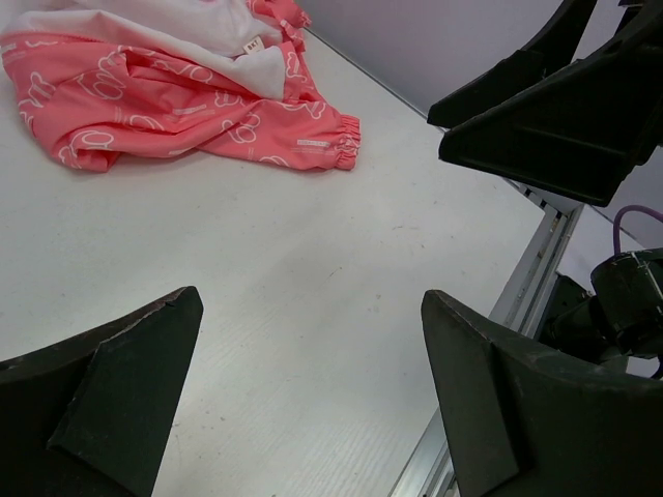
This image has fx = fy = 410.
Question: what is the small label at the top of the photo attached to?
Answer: The small label is on the white inner side of the pink garment.

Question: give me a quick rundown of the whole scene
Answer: A crumpled pink garment with white outline prints and a white lining lies on a pale, mostly bare tabletop. Black gripper fingers come in from the lower left and lower right, and another black gripper-like part is at the upper right. A metal rail runs along the table's right edge, with some dark hardware and a purple cable beyond it.

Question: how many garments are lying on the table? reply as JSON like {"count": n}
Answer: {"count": 1}

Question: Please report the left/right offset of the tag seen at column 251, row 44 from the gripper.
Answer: 81 mm to the left

